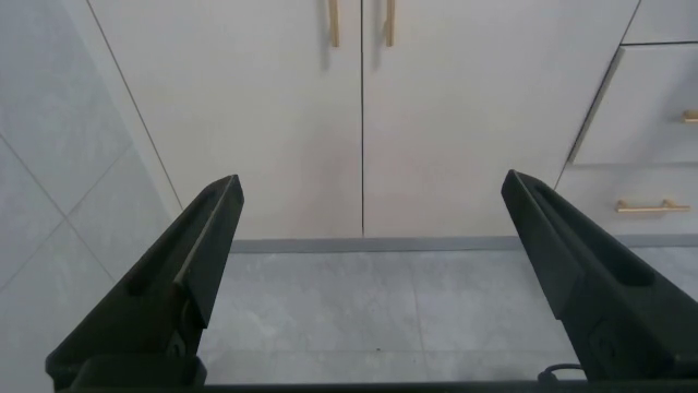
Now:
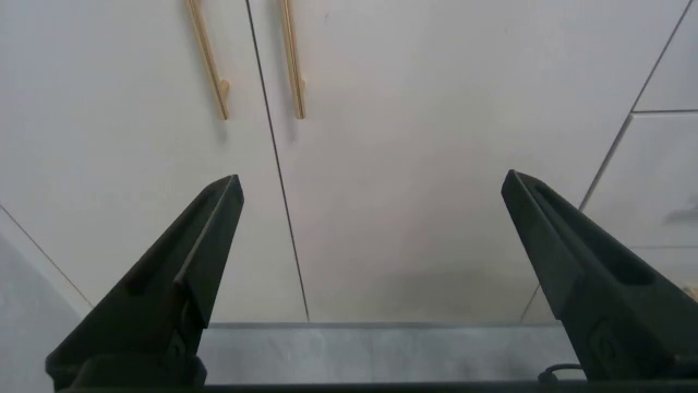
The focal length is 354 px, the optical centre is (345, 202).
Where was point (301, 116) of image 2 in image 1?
[390, 44]
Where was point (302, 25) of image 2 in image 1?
out of view
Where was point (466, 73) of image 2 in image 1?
[502, 16]
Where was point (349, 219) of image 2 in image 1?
[409, 133]
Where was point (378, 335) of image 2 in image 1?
[413, 255]
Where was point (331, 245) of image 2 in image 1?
[392, 157]
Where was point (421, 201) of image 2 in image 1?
[463, 118]
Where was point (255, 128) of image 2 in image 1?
[357, 55]
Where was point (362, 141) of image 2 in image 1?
[428, 67]
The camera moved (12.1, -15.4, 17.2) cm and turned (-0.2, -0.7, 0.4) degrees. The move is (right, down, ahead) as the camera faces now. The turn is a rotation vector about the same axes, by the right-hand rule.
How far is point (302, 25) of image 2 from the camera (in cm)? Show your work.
Same point in image 1: out of view, so can't triangulate
Depth by eye ~ 30.8 cm
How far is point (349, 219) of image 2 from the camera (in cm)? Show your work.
Same point in image 1: (409, 133)
Lens distortion: small
With the camera's turn undone = (409, 133) rotated by (0.2, 0.7, -0.4) degrees = (413, 131)
Parallax in y = 131 - 219 = -88 px
Pixels from centre = 131 - 202 = -71 px
Depth = (focal length * move down - pixels from centre * move ahead) / parallax = (354 * (-15.4) - (-71) * 17.2) / (-88) = (-5451.6 - (-1221.2)) / (-88) = -4230.4 / (-88) = 48.1 cm
